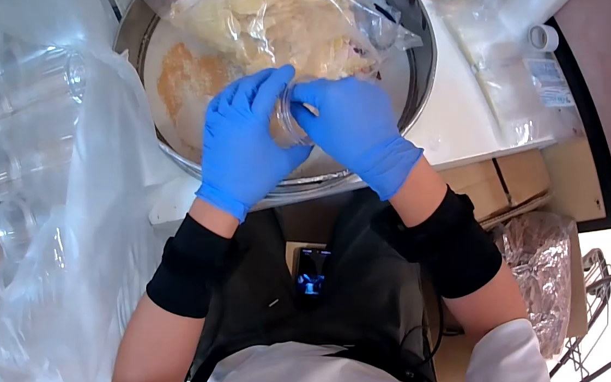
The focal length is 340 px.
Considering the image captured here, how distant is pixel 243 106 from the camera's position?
30.2 cm

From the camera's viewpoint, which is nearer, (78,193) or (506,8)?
(78,193)

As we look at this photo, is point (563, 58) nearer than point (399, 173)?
No

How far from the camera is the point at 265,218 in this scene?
0.61m

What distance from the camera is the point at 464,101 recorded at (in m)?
0.50

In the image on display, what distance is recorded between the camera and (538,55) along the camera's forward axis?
52.3cm

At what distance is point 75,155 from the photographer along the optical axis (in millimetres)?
267

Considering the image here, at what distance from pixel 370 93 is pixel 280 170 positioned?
0.12m

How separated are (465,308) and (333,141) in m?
0.22

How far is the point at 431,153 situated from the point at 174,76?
1.325 feet

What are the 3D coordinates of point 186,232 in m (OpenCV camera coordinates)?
(-0.116, 0.040, 0.310)

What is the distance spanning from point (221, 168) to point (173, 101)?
216mm

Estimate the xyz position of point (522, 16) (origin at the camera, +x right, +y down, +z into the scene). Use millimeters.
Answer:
(451, -357, 512)

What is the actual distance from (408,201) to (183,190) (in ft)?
0.97

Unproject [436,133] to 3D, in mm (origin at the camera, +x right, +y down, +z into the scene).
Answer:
(202, -89, 482)

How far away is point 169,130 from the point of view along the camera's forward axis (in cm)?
44.8

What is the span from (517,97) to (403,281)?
14.92 inches

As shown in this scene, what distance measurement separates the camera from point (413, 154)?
0.969 feet

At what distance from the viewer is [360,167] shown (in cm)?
30.3

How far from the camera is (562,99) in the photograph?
508 millimetres
